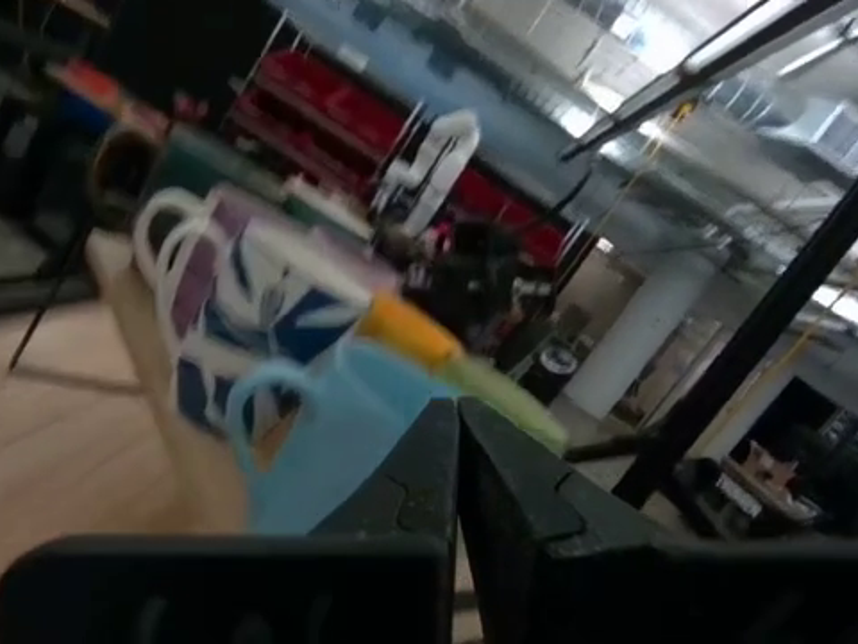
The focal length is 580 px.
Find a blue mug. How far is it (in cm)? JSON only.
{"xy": [365, 392], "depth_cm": 22.7}
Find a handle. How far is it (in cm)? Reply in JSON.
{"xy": [283, 374], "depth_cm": 23.7}
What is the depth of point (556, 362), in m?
2.064
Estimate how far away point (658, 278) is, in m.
4.793
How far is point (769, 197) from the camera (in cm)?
428.5
